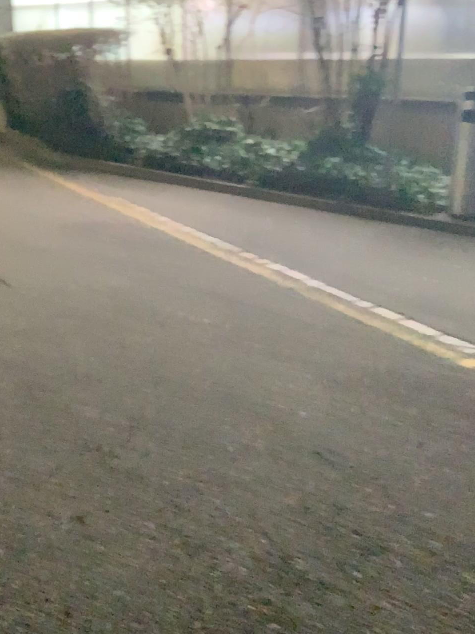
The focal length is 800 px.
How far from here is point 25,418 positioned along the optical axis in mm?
3207

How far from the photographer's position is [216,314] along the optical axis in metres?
4.58

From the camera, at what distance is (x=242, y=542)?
249cm

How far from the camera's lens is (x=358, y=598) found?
228 cm

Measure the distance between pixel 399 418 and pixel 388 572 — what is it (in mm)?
1136

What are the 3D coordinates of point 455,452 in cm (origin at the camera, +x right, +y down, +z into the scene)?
(86, 54, 319)

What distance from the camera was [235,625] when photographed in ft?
6.98

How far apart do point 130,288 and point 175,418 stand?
1.76 metres

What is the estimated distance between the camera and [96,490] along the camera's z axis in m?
2.73

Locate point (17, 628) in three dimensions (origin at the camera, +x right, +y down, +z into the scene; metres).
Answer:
(-0.58, 0.82, 2.05)

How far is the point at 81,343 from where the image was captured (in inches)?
158

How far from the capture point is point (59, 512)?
2.58 metres

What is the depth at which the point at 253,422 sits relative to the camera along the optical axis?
3.31 m

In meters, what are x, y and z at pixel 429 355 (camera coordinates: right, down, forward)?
(1.00, 0.20, 4.22)
